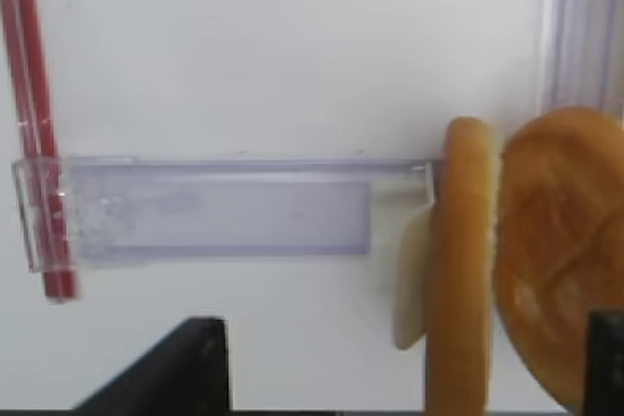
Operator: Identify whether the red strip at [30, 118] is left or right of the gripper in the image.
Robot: Left.
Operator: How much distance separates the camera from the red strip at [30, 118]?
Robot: 0.250 m.
